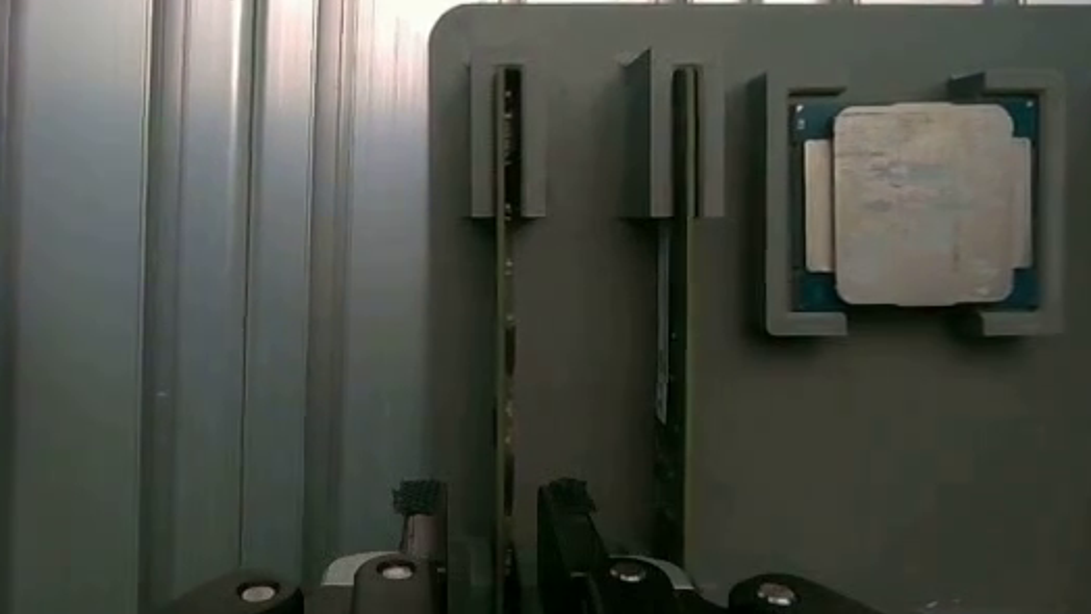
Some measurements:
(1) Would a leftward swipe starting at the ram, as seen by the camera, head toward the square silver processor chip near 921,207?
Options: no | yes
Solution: no
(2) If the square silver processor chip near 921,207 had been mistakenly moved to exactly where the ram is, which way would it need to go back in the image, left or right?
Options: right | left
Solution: right
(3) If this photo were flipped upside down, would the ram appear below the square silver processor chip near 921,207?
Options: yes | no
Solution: no
